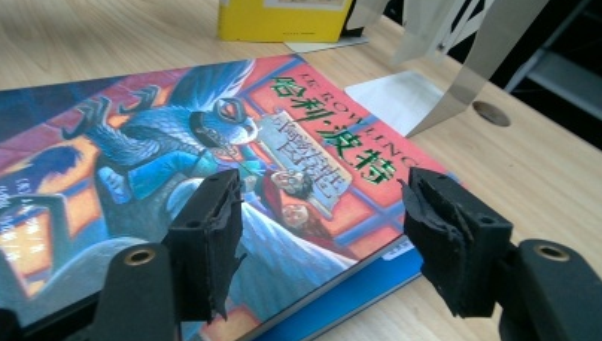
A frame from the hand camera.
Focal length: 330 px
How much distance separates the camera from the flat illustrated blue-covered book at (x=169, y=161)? 15.8 cm
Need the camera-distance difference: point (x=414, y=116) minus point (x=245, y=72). 10.9 cm
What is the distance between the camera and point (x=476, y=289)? 7.2 cm
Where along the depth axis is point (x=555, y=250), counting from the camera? 6.4 cm
